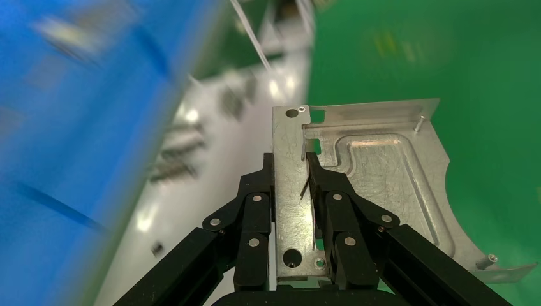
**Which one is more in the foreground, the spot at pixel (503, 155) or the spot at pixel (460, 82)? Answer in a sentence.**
Of the spot at pixel (460, 82) and the spot at pixel (503, 155), the one nearer the lens is the spot at pixel (503, 155).

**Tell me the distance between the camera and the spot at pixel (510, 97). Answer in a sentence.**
Looking through the camera, the spot at pixel (510, 97) is about 0.412 metres away.

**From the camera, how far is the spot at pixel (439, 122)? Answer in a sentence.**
The range from the camera to the spot at pixel (439, 122) is 0.437 metres.

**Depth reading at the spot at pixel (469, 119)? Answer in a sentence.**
From the viewpoint of this photo, the spot at pixel (469, 119) is 0.418 metres away.

